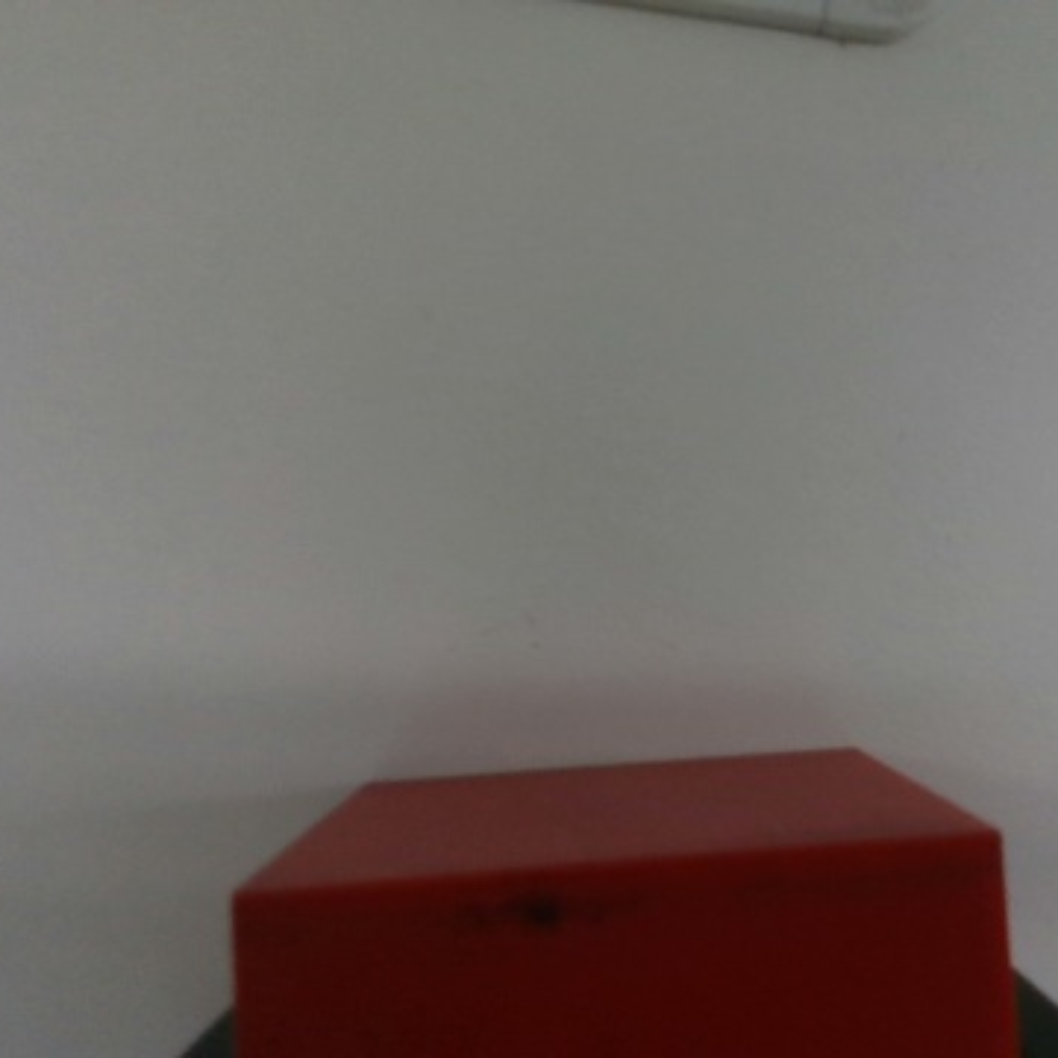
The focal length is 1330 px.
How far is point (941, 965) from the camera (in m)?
0.105
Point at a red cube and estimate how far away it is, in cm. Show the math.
Position in the image: (739, 906)
Edges: (233, 903), (1003, 903)
Size in pixels = 1003 - 233 = 770 px
Physical size ~ 5.9 cm
Depth = focal length * physical size / size in pixels = 1330 * 5.9 / 770 = 10.2 cm
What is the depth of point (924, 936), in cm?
10.5
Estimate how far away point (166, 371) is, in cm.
14.9
